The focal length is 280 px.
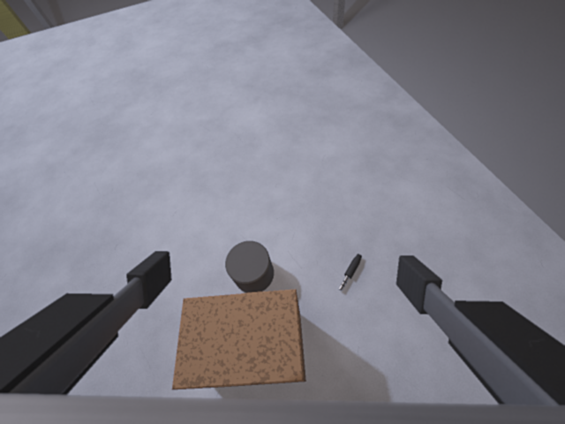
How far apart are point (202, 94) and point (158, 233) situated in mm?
213

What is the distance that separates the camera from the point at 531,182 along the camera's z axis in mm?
1276

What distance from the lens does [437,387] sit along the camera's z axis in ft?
0.646

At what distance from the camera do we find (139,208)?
300 millimetres

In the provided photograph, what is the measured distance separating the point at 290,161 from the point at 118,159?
0.681 ft

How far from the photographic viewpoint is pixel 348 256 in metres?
0.252

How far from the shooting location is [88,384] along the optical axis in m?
0.217

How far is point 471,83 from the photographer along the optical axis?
1.647m

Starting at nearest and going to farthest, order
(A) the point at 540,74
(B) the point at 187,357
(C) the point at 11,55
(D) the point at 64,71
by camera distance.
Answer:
(B) the point at 187,357, (D) the point at 64,71, (C) the point at 11,55, (A) the point at 540,74

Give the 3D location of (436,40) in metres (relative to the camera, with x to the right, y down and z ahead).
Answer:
(1.031, -1.150, 1.897)

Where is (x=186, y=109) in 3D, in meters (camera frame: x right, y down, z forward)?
(-0.128, -0.137, 0.377)

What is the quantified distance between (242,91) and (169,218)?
0.675ft

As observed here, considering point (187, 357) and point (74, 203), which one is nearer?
point (187, 357)

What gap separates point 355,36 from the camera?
6.578 ft

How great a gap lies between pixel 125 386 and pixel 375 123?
0.349m

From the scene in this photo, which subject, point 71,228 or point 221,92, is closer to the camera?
point 71,228

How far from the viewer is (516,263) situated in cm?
23.5

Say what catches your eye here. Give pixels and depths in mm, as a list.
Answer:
- cylinder (250,267): 221 mm
- box (239,341): 155 mm
- plug (350,270): 238 mm
